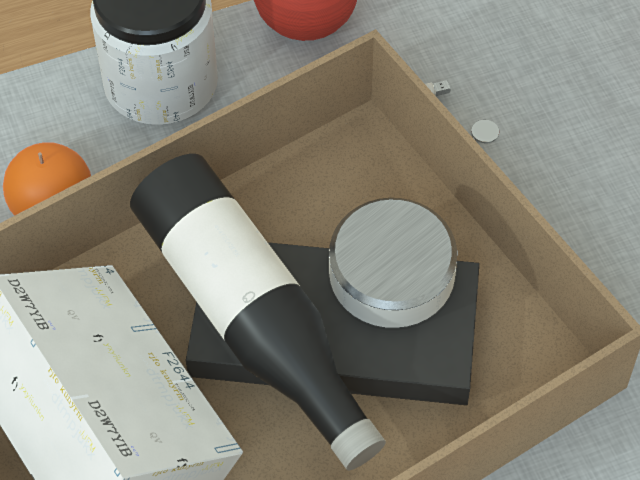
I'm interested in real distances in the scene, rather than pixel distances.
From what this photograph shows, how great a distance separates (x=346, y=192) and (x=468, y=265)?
0.116 m

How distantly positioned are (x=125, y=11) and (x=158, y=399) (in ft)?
0.959

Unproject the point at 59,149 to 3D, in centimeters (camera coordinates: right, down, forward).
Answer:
(-18.2, -6.3, 113.2)

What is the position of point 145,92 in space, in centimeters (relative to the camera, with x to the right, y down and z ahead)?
(-12.6, -10.6, 117.2)

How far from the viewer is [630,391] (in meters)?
1.087

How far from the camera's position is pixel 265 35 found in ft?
4.127

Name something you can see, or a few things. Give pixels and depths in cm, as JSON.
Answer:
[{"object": "coin", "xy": [485, 131], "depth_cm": 120.4}, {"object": "bottle", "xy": [251, 298], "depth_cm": 102.4}]

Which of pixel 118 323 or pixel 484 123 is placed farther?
pixel 484 123

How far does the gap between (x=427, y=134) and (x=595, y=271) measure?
0.153m

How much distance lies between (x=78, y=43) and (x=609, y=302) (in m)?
1.448

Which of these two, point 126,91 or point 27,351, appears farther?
point 126,91

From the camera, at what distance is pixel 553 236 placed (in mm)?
1066

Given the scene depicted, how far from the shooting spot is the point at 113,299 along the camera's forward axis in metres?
1.051

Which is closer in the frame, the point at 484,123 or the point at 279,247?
the point at 279,247

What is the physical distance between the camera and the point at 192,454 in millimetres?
977

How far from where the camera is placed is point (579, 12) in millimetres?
1270

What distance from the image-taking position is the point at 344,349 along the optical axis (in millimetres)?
1074

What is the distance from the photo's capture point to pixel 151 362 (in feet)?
3.355
